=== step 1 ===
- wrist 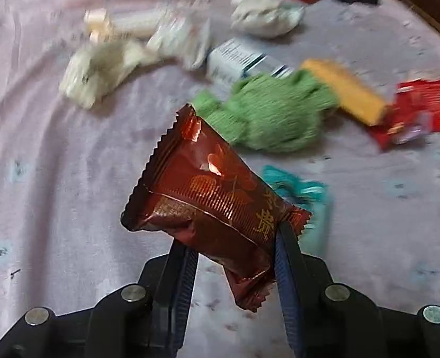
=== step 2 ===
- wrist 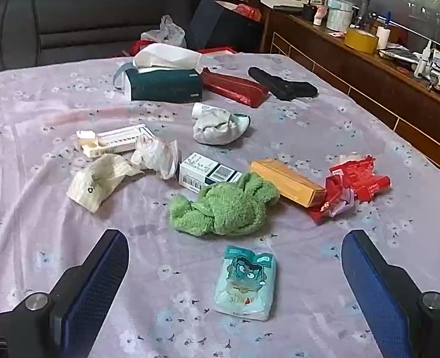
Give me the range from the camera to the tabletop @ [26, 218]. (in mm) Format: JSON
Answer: {"estimate_mm": 350}
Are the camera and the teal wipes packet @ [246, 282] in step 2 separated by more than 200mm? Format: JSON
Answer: {"estimate": true}
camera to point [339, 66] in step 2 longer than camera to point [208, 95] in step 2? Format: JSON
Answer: {"estimate": true}
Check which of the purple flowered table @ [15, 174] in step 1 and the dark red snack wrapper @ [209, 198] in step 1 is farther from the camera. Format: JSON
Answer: {"estimate": "purple flowered table"}
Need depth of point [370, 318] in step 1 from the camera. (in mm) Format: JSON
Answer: {"estimate_mm": 64}
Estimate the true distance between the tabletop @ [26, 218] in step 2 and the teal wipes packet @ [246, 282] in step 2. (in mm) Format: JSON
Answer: {"estimate_mm": 271}
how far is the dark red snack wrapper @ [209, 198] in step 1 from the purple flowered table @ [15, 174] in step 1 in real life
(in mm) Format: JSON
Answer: {"estimate_mm": 213}
